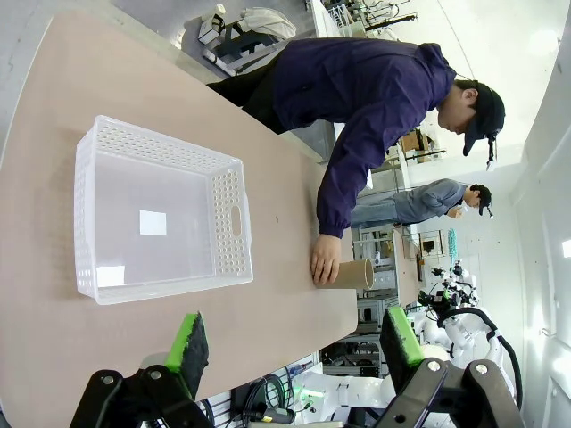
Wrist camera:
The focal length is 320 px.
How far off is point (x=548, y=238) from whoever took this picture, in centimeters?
277.5 centimeters
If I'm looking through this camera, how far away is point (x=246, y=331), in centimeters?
60.5 centimeters
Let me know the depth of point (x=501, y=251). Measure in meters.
3.541 meters
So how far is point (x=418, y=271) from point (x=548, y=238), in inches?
64.3 inches
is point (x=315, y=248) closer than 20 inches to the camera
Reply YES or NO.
NO
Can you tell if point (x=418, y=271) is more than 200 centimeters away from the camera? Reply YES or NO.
YES
